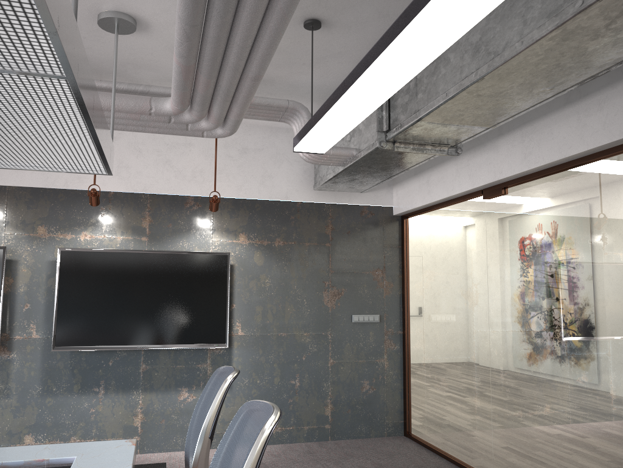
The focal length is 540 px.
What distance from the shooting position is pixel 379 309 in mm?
6007

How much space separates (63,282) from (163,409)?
5.10 feet

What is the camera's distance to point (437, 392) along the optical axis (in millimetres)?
5320

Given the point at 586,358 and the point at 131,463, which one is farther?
the point at 586,358

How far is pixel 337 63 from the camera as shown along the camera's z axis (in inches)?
168

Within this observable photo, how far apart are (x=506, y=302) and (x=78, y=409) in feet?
13.1

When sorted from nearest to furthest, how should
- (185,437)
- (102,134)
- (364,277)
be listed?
(102,134) → (185,437) → (364,277)

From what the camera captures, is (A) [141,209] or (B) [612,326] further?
(A) [141,209]

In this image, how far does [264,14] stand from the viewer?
258cm

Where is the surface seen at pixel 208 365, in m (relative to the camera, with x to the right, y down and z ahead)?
(-1.04, 1.33, 5.45)

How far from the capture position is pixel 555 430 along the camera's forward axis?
3.74 meters

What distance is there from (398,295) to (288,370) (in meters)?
1.49

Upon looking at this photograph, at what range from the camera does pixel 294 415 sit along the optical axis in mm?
5630

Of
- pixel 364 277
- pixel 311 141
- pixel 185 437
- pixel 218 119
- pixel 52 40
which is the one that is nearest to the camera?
pixel 52 40

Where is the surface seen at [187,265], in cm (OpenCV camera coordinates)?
(-123, 32, 537)

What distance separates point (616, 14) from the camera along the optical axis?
7.24 ft

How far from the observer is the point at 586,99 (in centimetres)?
340

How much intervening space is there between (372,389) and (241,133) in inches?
122

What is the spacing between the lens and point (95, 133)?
2.59 m

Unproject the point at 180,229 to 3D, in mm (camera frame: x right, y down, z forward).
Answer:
(-1334, -47, 5517)

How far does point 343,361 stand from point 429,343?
0.95 metres

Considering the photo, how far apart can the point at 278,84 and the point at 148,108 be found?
52.2 inches

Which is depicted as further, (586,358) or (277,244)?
(277,244)
